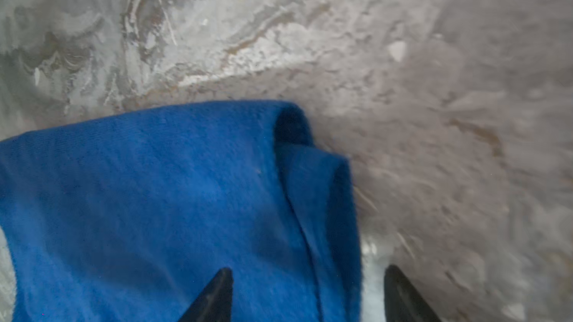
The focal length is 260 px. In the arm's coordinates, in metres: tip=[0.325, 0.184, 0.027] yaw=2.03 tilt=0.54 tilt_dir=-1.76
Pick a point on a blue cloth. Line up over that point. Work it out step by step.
Blue cloth: at (131, 201)
Going straight down, the gripper lands at: (310, 275)
Offset right in the picture ≈ -0.106 m
Offset up in the picture ≈ 0.009 m
Picture right, in the arm's axes = (cos(yaw), sin(yaw)) = (cos(2.03), sin(2.03)) = (-0.443, 0.896)
Picture up, in the arm's axes = (-sin(yaw), cos(yaw)) = (-0.896, -0.443)
Move = offset right · picture right + offset up · picture up = -0.106 · (-0.443, 0.896) + 0.009 · (-0.896, -0.443) = (0.039, -0.099) m
Goal = tip + move = (0.325, 0.184) + (0.039, -0.099) = (0.364, 0.085) m
Distance to move = √(0.039² + (-0.099)²) = 0.106 m
Lined up before the move (within 0.02 m)? 0.106 ≥ 0.02, so no
